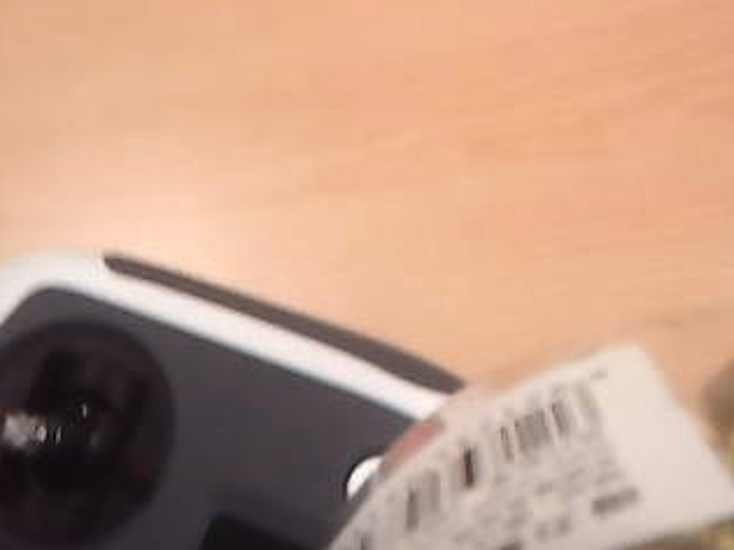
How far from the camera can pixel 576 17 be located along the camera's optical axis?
27.8 centimetres

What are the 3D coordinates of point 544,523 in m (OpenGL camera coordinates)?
(0.013, -0.018, -0.078)

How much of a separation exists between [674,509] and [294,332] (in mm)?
159

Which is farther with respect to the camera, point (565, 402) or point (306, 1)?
point (306, 1)

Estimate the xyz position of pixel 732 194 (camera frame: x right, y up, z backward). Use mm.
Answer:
(87, 19, -251)

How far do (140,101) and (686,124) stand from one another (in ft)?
0.52

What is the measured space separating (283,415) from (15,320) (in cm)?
6.7

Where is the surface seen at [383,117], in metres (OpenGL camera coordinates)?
(0.004, 0.043, -0.289)

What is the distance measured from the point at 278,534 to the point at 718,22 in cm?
16.5

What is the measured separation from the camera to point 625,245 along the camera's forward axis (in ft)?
0.84

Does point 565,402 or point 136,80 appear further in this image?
point 136,80

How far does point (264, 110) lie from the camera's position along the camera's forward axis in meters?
0.30

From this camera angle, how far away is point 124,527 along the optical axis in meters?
0.22

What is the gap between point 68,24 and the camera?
0.34 metres

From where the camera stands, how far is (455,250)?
0.889 feet

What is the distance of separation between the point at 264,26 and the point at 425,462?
23.7cm

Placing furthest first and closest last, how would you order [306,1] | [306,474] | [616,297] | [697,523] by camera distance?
[306,1] → [616,297] → [306,474] → [697,523]

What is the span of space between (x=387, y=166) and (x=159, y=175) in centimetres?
7.0

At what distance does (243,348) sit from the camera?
0.23m

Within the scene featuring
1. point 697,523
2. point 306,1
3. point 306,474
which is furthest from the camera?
point 306,1

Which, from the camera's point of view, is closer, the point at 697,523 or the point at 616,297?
the point at 697,523

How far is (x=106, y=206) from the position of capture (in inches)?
12.25

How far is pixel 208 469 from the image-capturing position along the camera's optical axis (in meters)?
0.22
